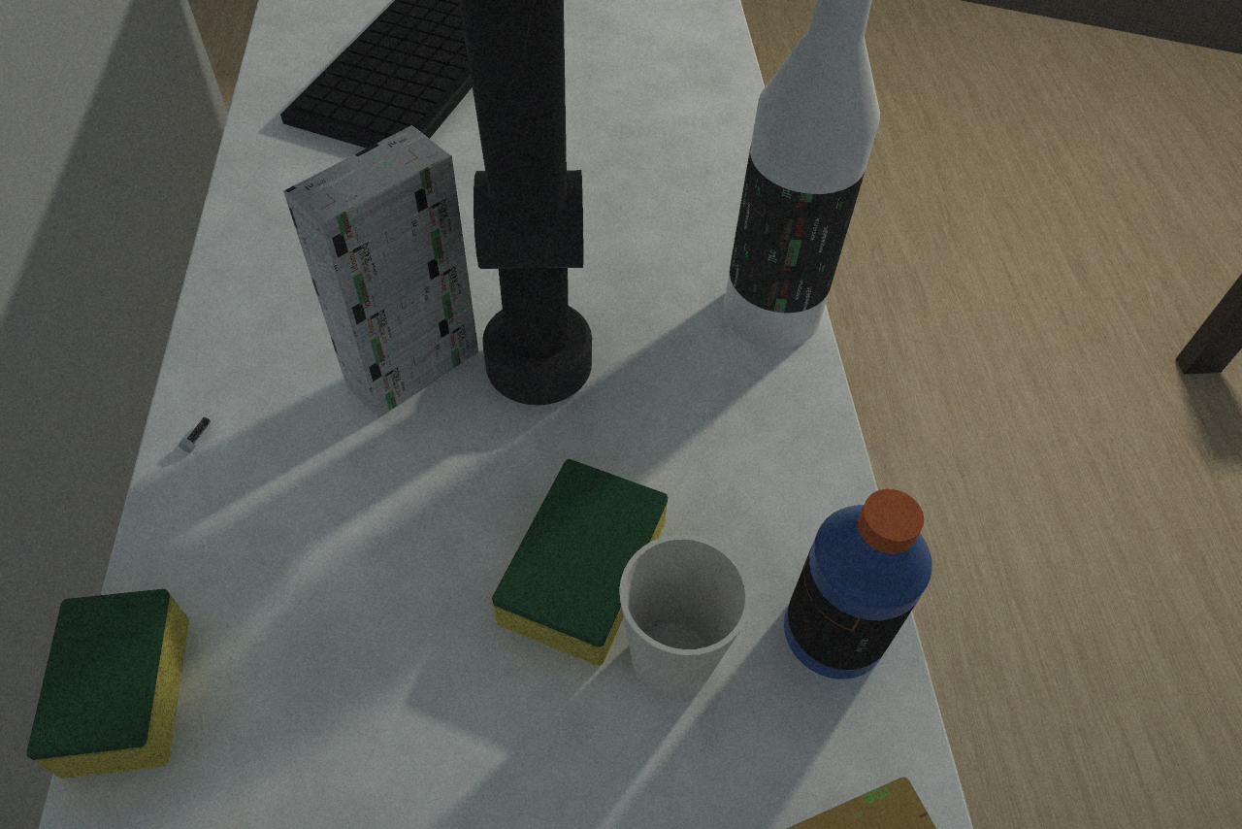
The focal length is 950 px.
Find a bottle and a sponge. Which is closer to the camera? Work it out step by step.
Bottle: at (859, 585), depth ≈ 48.9 cm
Sponge: at (578, 560), depth ≈ 57.2 cm
Compare the depths: 48.9 < 57.2
Answer: bottle
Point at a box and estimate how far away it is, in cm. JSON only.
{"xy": [389, 266], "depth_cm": 58.5}
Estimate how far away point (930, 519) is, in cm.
168.5
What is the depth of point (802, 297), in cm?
67.9
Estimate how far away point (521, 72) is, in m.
0.431
